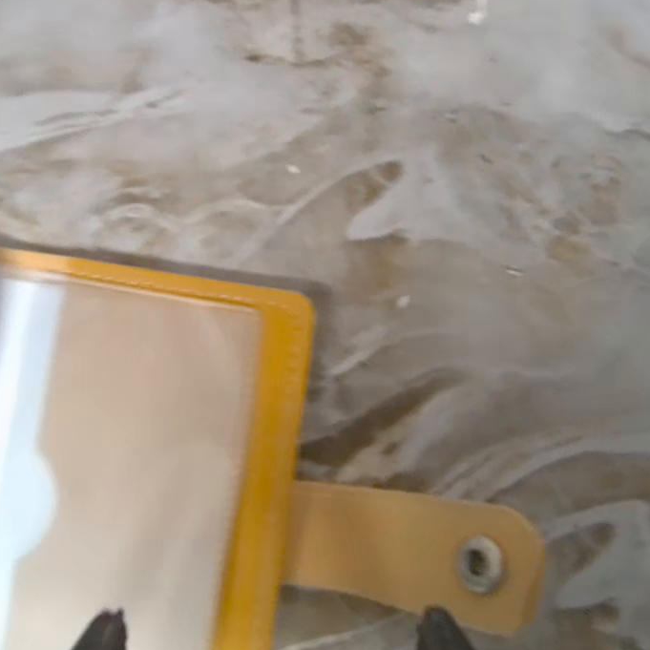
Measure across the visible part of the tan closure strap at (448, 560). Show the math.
Physical span ≈ 5.3 cm
Edge pixels: (289, 532), (542, 578)
Span in pixels = √((542 - 289)² + (578 - 532)²) = 257 px
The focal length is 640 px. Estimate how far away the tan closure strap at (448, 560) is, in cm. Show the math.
Depth = focal length × physical span / span in pixels = 640 × 5.3 / 257 = 13.2 cm
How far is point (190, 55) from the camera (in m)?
0.16
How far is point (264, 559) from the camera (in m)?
0.14
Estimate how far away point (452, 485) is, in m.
0.15
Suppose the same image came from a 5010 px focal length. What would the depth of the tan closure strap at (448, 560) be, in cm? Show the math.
Depth = focal length × physical span / span in pixels = 5010 × 5.3 / 257 = 103.3 cm
